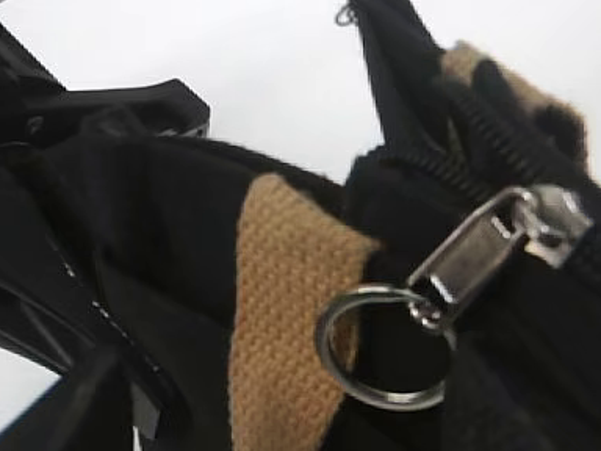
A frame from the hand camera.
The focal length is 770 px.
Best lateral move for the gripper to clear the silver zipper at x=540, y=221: left.
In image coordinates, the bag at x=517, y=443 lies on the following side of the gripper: right.
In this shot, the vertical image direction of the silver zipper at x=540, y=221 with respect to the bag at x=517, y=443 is up.
